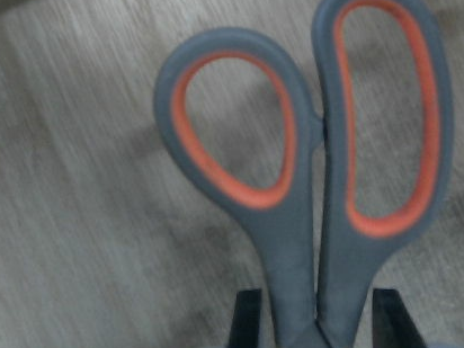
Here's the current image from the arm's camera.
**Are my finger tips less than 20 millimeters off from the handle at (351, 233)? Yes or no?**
no

